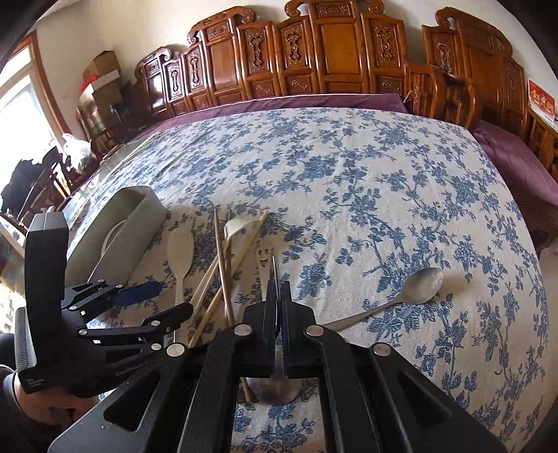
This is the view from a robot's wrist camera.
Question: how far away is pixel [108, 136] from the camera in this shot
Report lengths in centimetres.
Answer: 123.7 cm

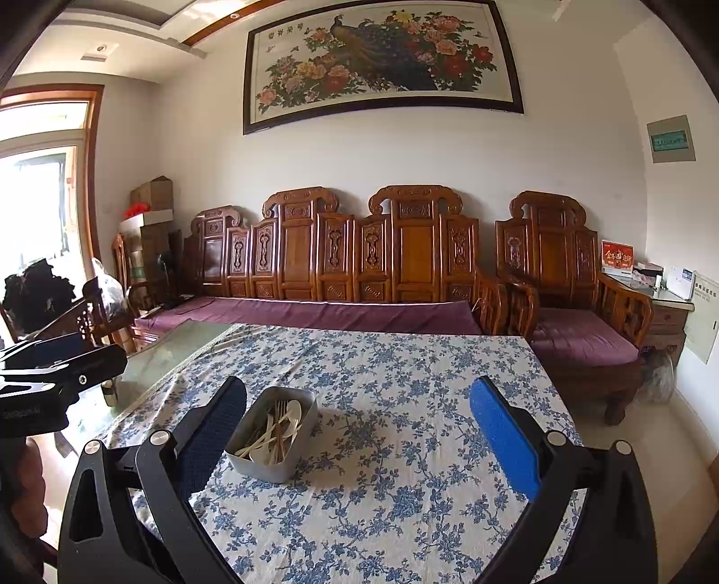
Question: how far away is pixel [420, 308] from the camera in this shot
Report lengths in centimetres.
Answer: 138.0 cm

